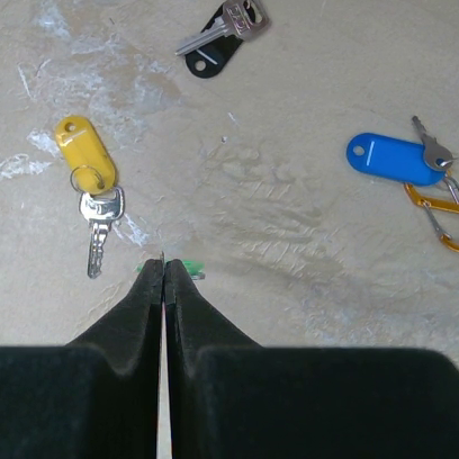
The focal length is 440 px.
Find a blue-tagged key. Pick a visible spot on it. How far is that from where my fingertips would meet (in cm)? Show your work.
Where the fingertips would meet: pixel (163, 268), depth ≈ 15.0 cm
Blue-tagged key: pixel (376, 154), depth ≈ 22.8 cm
Forward = object depth - fingertip depth = 22.8 - 15.0 = 7.8 cm
Right of the fingertips ≈ 11.0 cm
Down from the fingertips ≈ -5.1 cm
Distance = sqrt(forward^2 + right^2 + down^2) = sqrt(7.8^2 + 11.0^2 + (-5.1)^2) = 14.4 cm
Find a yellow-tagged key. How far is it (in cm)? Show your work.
Location: (81, 145)
Edge pixels: (70, 116), (100, 192)
Size in pixels = sqrt((100 - 70)^2 + (192 - 116)^2) = 82 px
Physical size ≈ 4.8 cm
Distance from the camera = focal length * physical size / size in pixels = 440 * 4.8 / 82 = 25.8 cm
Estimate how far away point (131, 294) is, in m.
0.11
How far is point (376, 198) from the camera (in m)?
0.23
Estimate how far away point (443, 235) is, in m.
0.23
